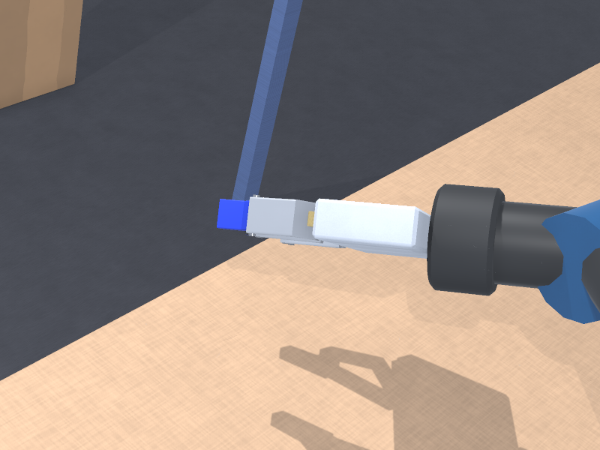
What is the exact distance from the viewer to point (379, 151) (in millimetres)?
2719

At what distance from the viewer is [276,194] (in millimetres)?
2493

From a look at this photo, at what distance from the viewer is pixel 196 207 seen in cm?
239.8

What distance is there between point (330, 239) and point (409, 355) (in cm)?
19.6

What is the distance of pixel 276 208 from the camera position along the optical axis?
2.323 ft

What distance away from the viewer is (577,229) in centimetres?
67.5

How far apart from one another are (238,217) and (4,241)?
1545 mm

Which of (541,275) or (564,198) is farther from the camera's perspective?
(564,198)

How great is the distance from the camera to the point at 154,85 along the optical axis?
2.743 m

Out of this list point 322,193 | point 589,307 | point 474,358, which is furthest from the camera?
point 322,193

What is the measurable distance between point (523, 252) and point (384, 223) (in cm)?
9.2

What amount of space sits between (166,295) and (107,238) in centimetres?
144.6

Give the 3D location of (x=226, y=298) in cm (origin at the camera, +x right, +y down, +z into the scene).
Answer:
(-5.5, 5.5, 85.0)

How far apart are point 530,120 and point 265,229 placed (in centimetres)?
52.8

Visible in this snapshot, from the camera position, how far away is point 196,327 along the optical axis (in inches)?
32.23

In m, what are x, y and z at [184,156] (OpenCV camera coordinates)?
(-0.256, -0.153, 2.535)

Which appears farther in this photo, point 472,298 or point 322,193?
point 322,193

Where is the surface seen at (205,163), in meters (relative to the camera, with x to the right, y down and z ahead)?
(-0.211, -0.136, 2.528)

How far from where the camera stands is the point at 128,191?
7.847 ft

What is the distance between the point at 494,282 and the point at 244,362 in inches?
7.51

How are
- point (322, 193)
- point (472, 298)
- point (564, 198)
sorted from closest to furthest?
point (472, 298), point (564, 198), point (322, 193)

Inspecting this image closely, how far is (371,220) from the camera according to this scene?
0.672m
